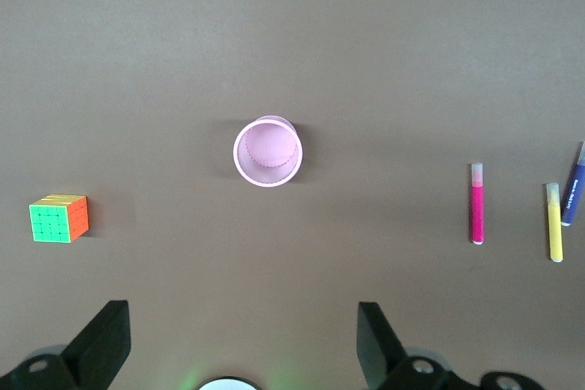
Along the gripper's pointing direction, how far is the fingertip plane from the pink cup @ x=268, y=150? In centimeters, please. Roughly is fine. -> About 44cm
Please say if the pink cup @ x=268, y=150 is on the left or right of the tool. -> Right
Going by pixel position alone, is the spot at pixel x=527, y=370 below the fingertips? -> Yes
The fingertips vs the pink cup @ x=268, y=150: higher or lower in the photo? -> Lower
